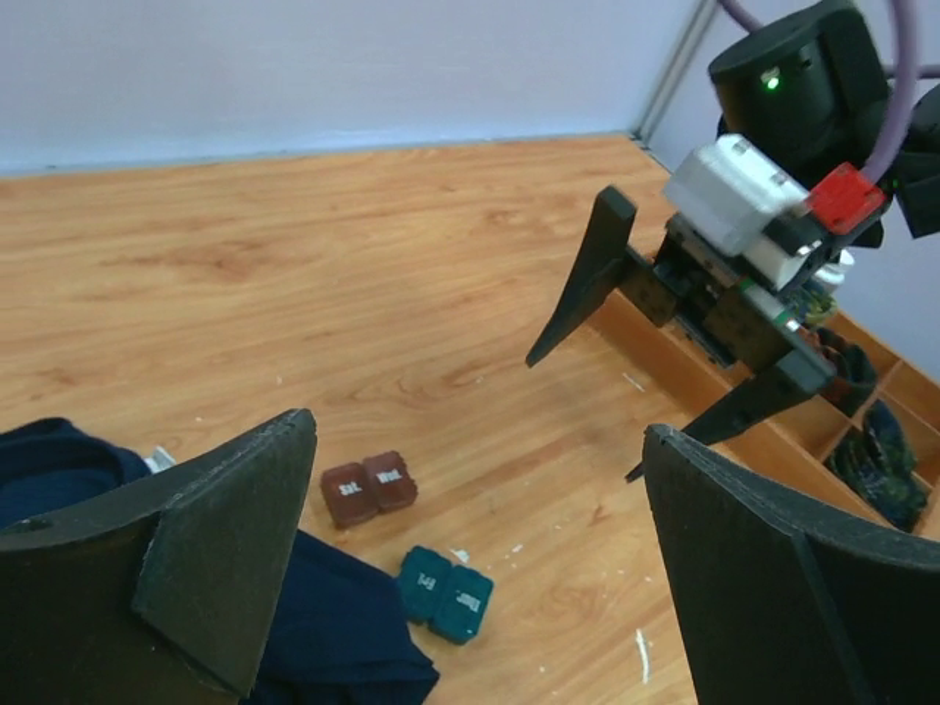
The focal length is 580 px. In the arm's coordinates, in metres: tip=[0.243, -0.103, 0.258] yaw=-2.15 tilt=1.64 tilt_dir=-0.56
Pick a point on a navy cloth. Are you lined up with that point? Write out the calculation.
Navy cloth: pixel (341, 646)
Going straight down, the gripper lands at: (380, 653)
Error right in the image ≈ -0.020 m
Error up in the image ≈ -0.001 m
Image right, in the arm's axes = (cos(yaw), sin(yaw)) = (cos(-2.15), sin(-2.15)) = (-0.547, -0.837)
Image up, in the arm's axes = (-sin(yaw), cos(yaw)) = (0.837, -0.547)
Move = error right × image right + error up × image up = -0.020 × (-0.547, -0.837) + (-0.001) × (0.837, -0.547) = (0.010, 0.017) m
Goal = tip + move = (0.243, -0.103) + (0.010, 0.017) = (0.253, -0.086) m
Distance to move = √(0.010² + 0.017²) = 0.01972 m
Lined up (within 0.02 m)? 0.01972 < 0.02, so yes
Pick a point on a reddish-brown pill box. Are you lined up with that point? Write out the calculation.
Reddish-brown pill box: pixel (344, 485)
Going straight down, the gripper lands at: (380, 653)
Error right in the image ≈ -0.035 m
Error up in the image ≈ 0.108 m
Image right, in the arm's axes = (cos(yaw), sin(yaw)) = (cos(-2.15), sin(-2.15)) = (-0.547, -0.837)
Image up, in the arm's axes = (-sin(yaw), cos(yaw)) = (0.837, -0.547)
Move = error right × image right + error up × image up = -0.035 × (-0.547, -0.837) + 0.108 × (0.837, -0.547) = (0.110, -0.030) m
Goal = tip + move = (0.243, -0.103) + (0.110, -0.030) = (0.353, -0.133) m
Distance to move = √(0.110² + (-0.030)²) = 0.114 m
Lined up (within 0.02 m)? 0.114 ≥ 0.02, so no
